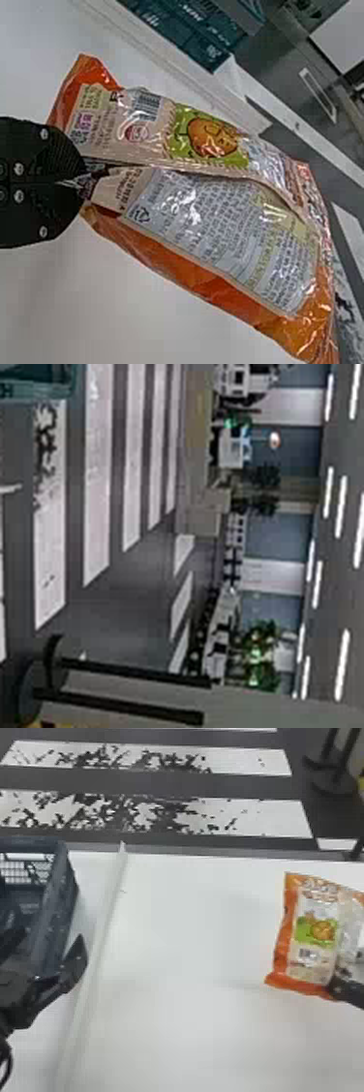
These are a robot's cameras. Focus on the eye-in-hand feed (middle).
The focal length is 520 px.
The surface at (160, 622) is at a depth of 21 ft.
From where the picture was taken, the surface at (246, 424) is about 32 ft away.
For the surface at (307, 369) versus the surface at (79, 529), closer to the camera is the surface at (79, 529).
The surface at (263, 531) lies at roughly 48 ft from the camera.
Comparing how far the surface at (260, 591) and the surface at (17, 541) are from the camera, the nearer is the surface at (17, 541).
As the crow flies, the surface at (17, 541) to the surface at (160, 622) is 14 ft.
